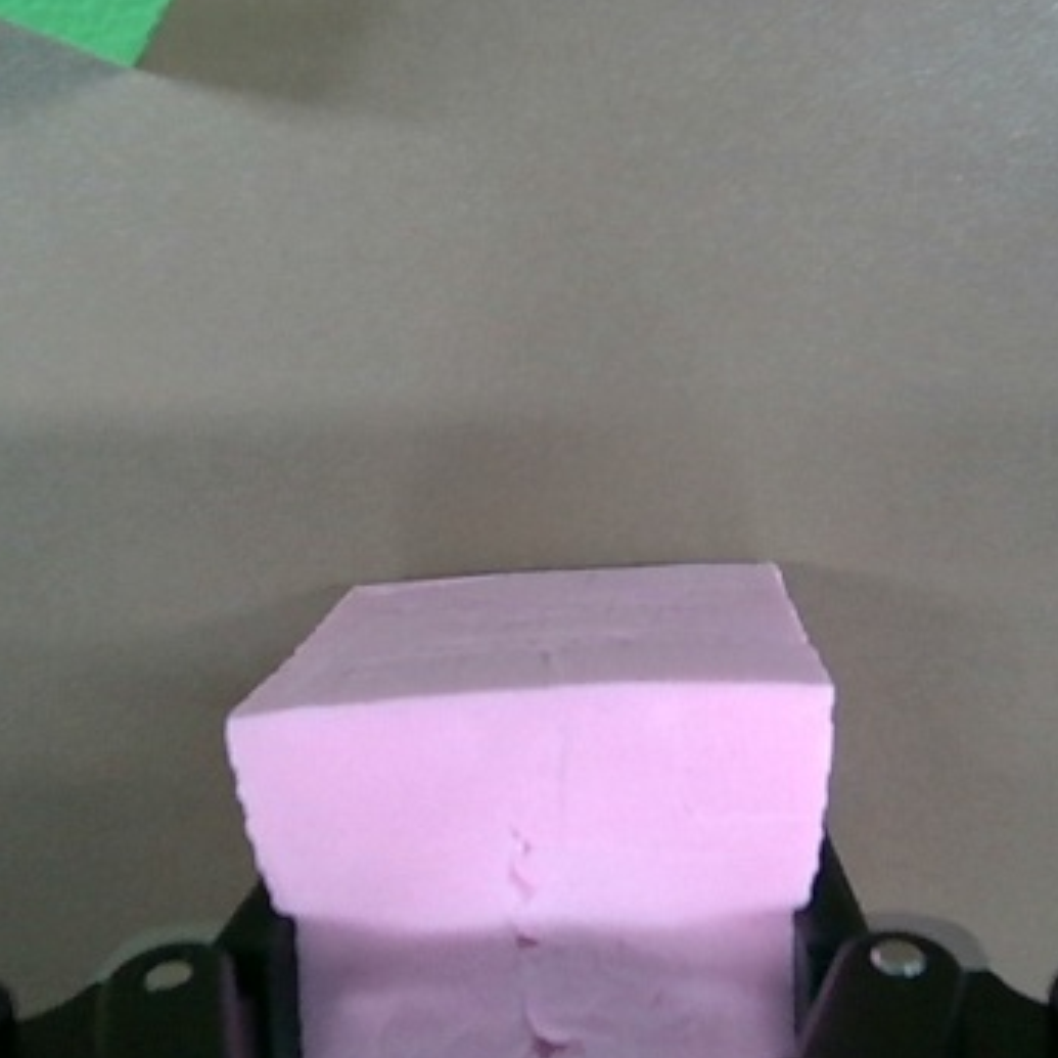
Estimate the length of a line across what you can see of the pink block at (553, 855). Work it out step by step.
True span ≈ 5.7 cm
Edges: (256, 855), (817, 855)
Span in pixels = 817 - 256 = 561 px
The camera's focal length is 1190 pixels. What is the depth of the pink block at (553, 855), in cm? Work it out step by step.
Depth = focal length × true span / span in pixels = 1190 × 5.7 / 561 = 12.1 cm
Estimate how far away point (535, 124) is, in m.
0.176
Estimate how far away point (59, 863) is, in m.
0.192
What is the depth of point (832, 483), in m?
0.184
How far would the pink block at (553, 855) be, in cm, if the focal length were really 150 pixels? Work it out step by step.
Depth = focal length × true span / span in pixels = 150 × 5.7 / 561 = 1.5 cm
